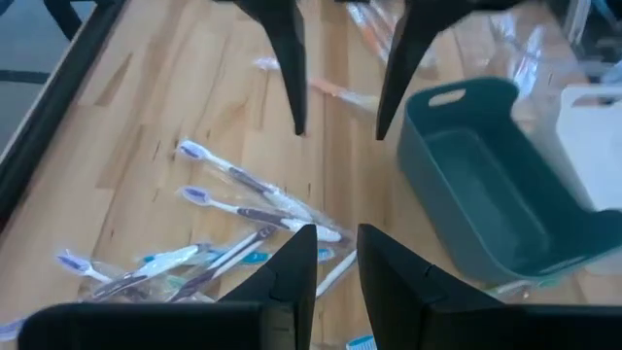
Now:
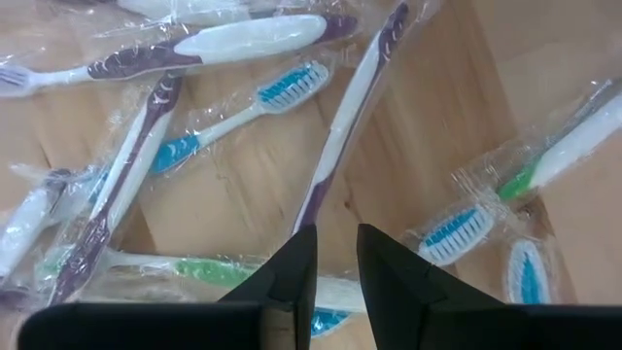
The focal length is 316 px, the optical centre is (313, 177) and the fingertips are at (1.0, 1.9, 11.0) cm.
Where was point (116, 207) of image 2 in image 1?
[221, 269]
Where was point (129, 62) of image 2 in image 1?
[257, 215]
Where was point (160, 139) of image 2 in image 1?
[254, 249]
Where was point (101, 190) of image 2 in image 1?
[219, 259]
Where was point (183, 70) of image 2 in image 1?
[278, 228]
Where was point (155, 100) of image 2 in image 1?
[260, 234]
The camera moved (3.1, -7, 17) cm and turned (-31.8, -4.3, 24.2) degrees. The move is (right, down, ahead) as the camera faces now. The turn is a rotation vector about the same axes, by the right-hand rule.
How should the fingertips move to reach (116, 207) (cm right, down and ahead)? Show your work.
In image 1: (221, 269)
Lens distortion: small
With the camera's turn undone = (221, 269) rotated by (31.8, 4.3, -24.2) degrees = (256, 118)
Parallax in x = 256 − 116 = 140 px
Pixels from centre = 256 − 313 = -57 px
Depth = (focal length × move right − pixels from centre × move ahead) ÷ parallax = (316 × 3.1 − (-57) × 17) ÷ 140 = (979.6 − (-969)) ÷ 140 = 1948.6 ÷ 140 = 13.9 cm
Right of the camera = (x − centre x) × depth ÷ focal length = (116 − 313) × 13.9 ÷ 316 = -8.7 cm
Down from the camera = (y − centre y) × depth ÷ focal length = (207 − 177) × 13.9 ÷ 316 = 1.3 cm
From the fingertips = (right, down, depth) − fingertips = (-8.7, 1.3, 13.9) − (1.0, 1.9, 11.0) = (-9.7, -0.6, 2.9) cm
Would the fingertips close on that exact spot? no
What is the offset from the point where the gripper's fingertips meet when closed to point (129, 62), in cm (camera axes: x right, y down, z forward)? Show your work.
In image 1: (257, 215)
Lens distortion: small
With the camera's turn undone = (257, 215) rotated by (31.8, 4.3, -24.2) degrees = (261, 53)
Parallax in x = 261 − 129 = 132 px
Pixels from centre = 261 − 313 = -52 px
Depth = (focal length × move right − pixels from centre × move ahead) ÷ parallax = (316 × 3.1 − (-52) × 17) ÷ 132 = (979.6 − (-884)) ÷ 132 = 1863.6 ÷ 132 = 14.1 cm
Right of the camera = (x − centre x) × depth ÷ focal length = (129 − 313) × 14.1 ÷ 316 = -8.2 cm
Down from the camera = (y − centre y) × depth ÷ focal length = (62 − 177) × 14.1 ÷ 316 = -5.1 cm
From the fingertips = (right, down, depth) − fingertips = (-8.2, -5.1, 14.1) − (1.0, 1.9, 11.0) = (-9.2, -7.0, 3.1) cm
Would the fingertips close on that exact spot? no
